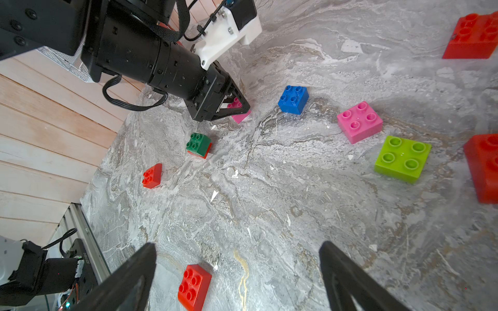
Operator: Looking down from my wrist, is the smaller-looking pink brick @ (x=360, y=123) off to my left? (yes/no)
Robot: No.
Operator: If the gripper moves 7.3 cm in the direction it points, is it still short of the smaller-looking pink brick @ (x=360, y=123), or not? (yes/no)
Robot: Yes.
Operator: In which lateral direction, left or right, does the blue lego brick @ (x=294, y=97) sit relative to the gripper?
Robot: Relative to the end effector, the blue lego brick @ (x=294, y=97) falls on the right.
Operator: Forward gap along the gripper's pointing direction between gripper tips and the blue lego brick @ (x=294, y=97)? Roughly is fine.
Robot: The axial distance from the jaws to the blue lego brick @ (x=294, y=97) is 20 cm.
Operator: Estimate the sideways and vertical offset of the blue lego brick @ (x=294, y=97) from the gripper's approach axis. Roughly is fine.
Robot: To center the blue lego brick @ (x=294, y=97) on the tool axis, the gripper moves 8 cm right and 4 cm up.
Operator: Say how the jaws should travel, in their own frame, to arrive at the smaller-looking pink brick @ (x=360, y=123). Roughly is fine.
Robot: The fingertips will meet the smaller-looking pink brick @ (x=360, y=123) after a gripper-frame move of 13 cm right, 3 cm up and 12 cm forward.
